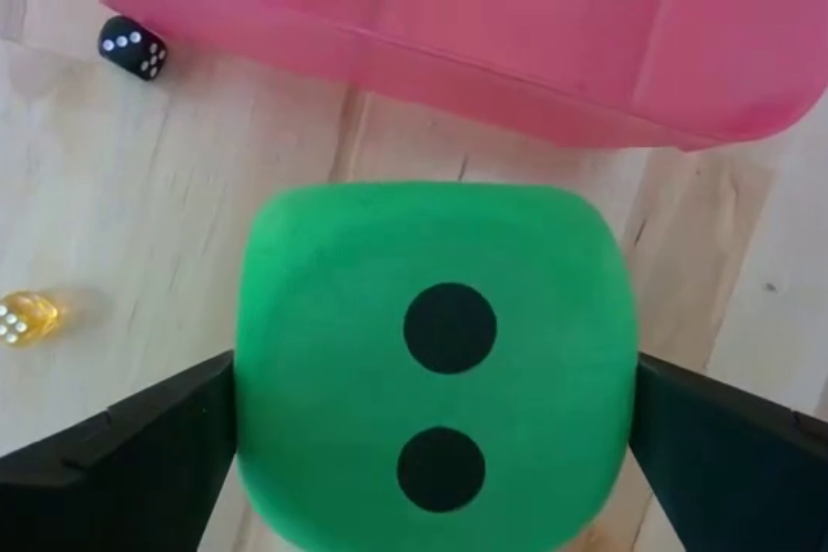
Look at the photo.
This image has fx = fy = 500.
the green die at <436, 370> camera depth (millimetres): 91
